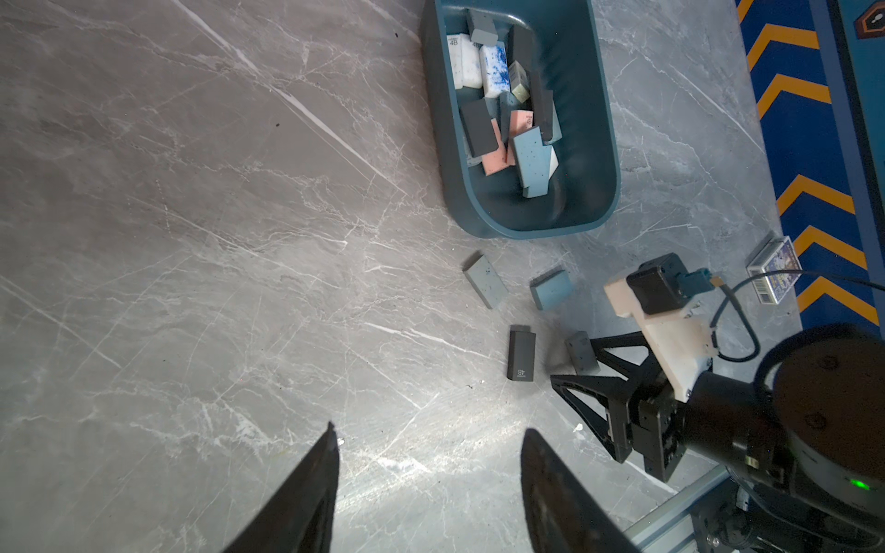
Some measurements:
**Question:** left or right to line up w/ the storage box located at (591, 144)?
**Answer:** I'd say right.

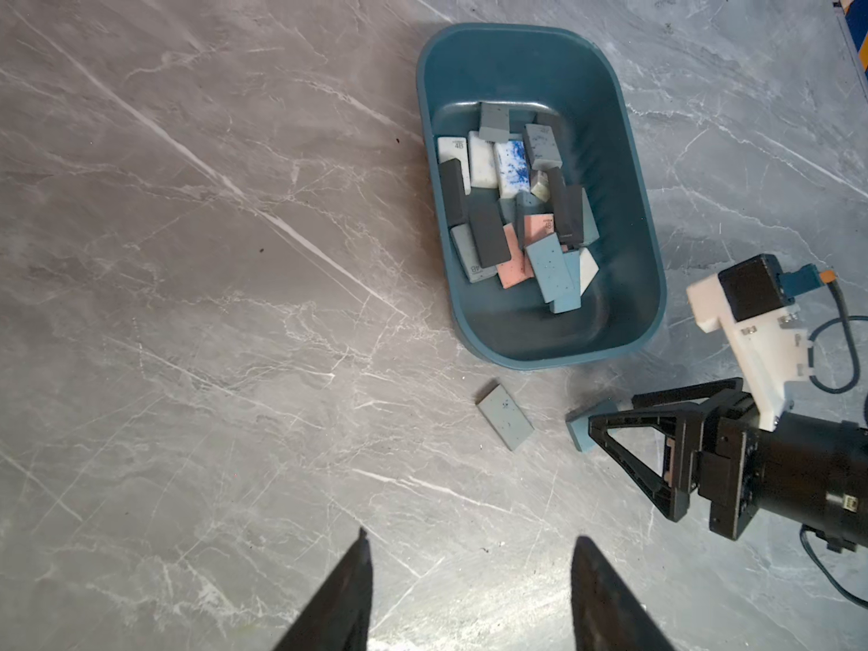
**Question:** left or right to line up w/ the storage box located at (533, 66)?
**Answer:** I'd say right.

